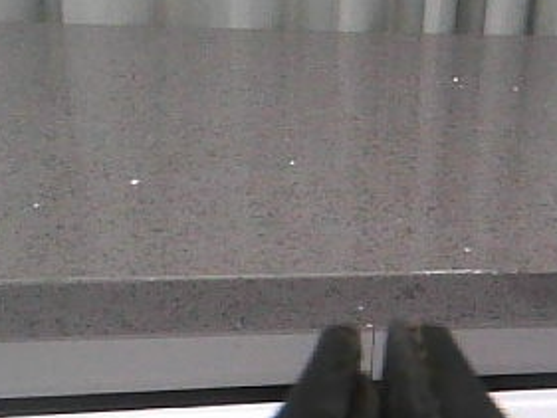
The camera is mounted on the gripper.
### The spot at pixel (x=238, y=157) is less than 48 centimetres from camera, true? Return a boolean.
false

### The spot at pixel (x=221, y=276) is less than 39 centimetres from camera, true? Return a boolean.
false

### The spot at pixel (x=230, y=171) is less than 40 centimetres from camera, true? Return a boolean.
false

### The spot at pixel (x=391, y=177) is less than 110 centimetres from camera, true? Return a boolean.
true

### The spot at pixel (x=163, y=417) is less than 31 centimetres from camera, true? Return a boolean.
false

### The spot at pixel (x=532, y=349) is less than 120 centimetres from camera, true? Return a boolean.
true

### In this picture, how far from the camera is the spot at pixel (x=10, y=187) (cm)?
73.8

